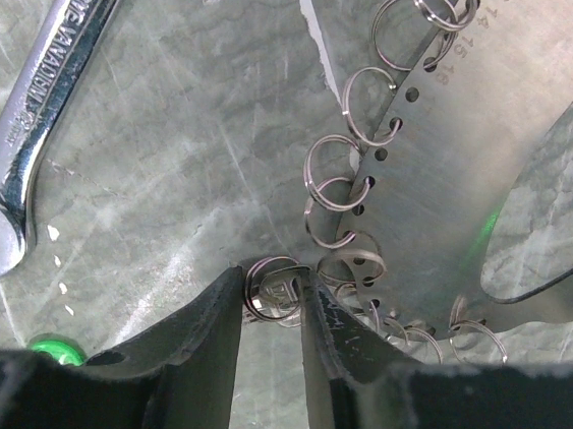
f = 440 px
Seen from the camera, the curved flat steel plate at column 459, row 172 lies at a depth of 143 mm.
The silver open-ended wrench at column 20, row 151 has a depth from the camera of 131 mm.
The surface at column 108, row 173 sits 137 mm from the camera.
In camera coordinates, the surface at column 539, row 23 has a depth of 127 mm.
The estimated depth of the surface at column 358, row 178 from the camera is 142 mm.
